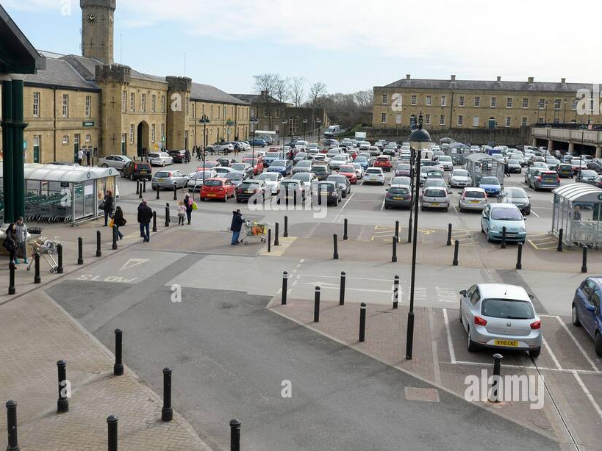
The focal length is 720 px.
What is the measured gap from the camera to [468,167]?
169ft

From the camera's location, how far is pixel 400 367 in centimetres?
1354

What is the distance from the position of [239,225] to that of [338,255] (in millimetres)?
3767

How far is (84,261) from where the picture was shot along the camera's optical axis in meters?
22.0

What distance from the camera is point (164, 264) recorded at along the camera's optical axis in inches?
876

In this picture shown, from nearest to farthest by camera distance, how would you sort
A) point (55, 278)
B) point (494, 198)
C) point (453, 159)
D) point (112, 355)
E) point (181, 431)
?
point (181, 431)
point (112, 355)
point (55, 278)
point (494, 198)
point (453, 159)

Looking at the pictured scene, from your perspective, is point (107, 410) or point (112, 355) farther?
point (112, 355)

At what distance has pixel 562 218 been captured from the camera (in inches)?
1103

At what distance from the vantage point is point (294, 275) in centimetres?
2114

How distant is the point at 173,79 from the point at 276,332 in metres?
61.9

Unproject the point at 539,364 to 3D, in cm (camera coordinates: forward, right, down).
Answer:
(1402, 464, 271)

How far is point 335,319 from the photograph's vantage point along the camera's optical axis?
54.4ft

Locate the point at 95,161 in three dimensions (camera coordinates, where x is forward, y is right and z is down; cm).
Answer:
(5809, -1674, -523)

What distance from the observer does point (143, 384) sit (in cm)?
1222

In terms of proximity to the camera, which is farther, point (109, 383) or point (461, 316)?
point (461, 316)

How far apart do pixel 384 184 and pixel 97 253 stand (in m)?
30.6

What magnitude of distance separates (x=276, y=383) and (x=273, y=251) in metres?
12.4

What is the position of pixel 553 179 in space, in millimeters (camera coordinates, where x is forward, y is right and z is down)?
(49628, 17338, -3148)

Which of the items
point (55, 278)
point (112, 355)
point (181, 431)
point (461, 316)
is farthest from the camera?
point (55, 278)

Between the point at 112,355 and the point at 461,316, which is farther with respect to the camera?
the point at 461,316

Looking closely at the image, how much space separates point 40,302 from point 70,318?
1736mm

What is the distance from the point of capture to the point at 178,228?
29.4 m

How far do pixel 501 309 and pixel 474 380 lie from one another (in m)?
1.89
